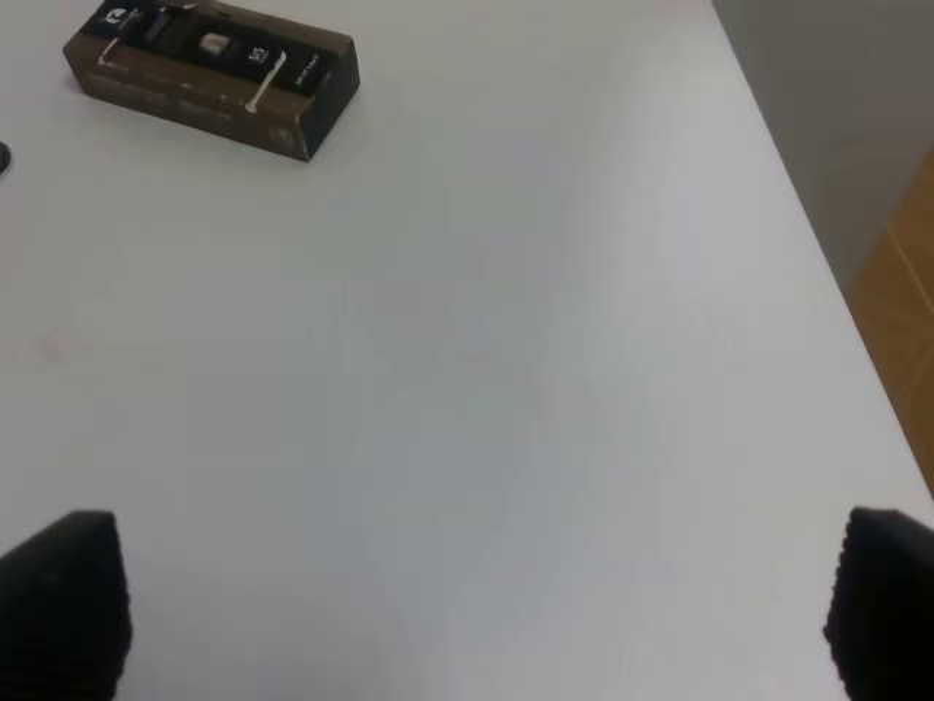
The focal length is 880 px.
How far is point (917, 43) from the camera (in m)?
0.929
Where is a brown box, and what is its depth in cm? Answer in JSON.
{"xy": [212, 78], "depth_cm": 47.8}
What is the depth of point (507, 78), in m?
0.525
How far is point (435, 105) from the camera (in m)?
0.513
